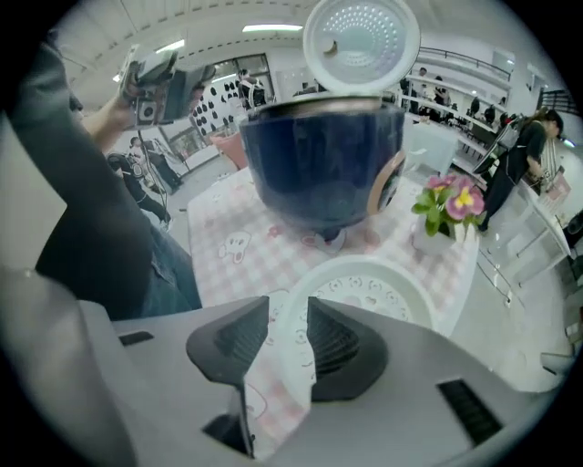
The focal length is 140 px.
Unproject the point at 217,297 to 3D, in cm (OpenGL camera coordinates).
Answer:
(-14.6, -13.0, -23.8)

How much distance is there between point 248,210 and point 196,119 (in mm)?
4482

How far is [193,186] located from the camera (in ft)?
8.47

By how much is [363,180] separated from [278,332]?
237 millimetres

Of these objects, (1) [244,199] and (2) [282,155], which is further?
(1) [244,199]

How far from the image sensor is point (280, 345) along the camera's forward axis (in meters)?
0.16

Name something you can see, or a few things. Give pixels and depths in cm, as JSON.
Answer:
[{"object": "tray", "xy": [383, 287], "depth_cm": 19.5}]

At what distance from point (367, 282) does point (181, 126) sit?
4.88 meters

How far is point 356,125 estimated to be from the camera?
116 millimetres

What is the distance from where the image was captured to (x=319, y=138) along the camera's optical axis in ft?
0.44

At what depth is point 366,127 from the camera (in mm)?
117

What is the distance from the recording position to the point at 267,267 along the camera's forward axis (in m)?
0.26

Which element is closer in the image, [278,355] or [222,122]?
[278,355]

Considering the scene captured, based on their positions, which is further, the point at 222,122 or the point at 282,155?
the point at 222,122

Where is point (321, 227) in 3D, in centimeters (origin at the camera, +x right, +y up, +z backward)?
(4.9, 0.7, -22.3)

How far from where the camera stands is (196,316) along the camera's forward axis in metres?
0.06

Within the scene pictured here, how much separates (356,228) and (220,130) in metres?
4.63

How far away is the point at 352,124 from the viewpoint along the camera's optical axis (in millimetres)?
117
